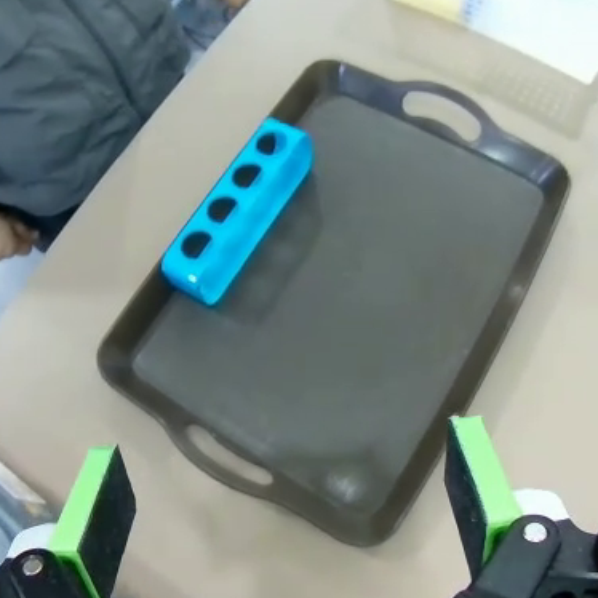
[INFO] the small blue four-hole tube rack seen at (237,210) to the dark brown tray seen at (405,295) dist: 6.3 inches
[INFO] est. length of the small blue four-hole tube rack seen at (237,210): 6.9 inches
